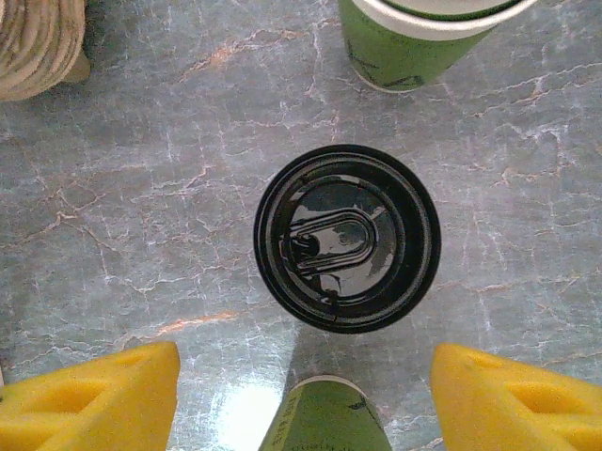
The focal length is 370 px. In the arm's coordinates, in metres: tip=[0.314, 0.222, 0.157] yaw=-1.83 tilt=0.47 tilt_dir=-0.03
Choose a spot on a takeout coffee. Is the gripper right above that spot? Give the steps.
Takeout coffee: pixel (347, 238)
Going straight down, the gripper lands at: (326, 294)
Offset right in the picture ≈ 0.010 m
Offset up in the picture ≈ 0.026 m
Picture right, in the arm's axes = (cos(yaw), sin(yaw)) = (cos(-1.83), sin(-1.83)) = (-0.256, -0.967)
Picture up, in the arm's axes = (-sin(yaw), cos(yaw)) = (0.967, -0.256)
Move = offset right × picture right + offset up × picture up = 0.010 × (-0.256, -0.967) + 0.026 × (0.967, -0.256) = (0.023, -0.016) m
Goal = tip + move = (0.314, 0.222) + (0.023, -0.016) = (0.337, 0.206) m
Length of the move = √(0.023² + (-0.016)²) = 0.028 m
Lined up (within 0.02 m)? 0.028 ≥ 0.02, so no
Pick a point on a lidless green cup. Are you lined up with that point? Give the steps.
Lidless green cup: pixel (329, 423)
Going straight down, the gripper lands at: (326, 294)
Offset right in the picture ≈ 0.002 m
Offset up in the picture ≈ -0.056 m
Picture right, in the arm's axes = (cos(yaw), sin(yaw)) = (cos(-1.83), sin(-1.83)) = (-0.256, -0.967)
Picture up, in the arm's axes = (-sin(yaw), cos(yaw)) = (0.967, -0.256)
Move = offset right × picture right + offset up × picture up = 0.002 × (-0.256, -0.967) + (-0.056) × (0.967, -0.256) = (-0.055, 0.012) m
Goal = tip + move = (0.314, 0.222) + (-0.055, 0.012) = (0.259, 0.234) m
Length of the move = √((-0.055)² + 0.012²) = 0.056 m
Lined up (within 0.02 m)? 0.056 ≥ 0.02, so no
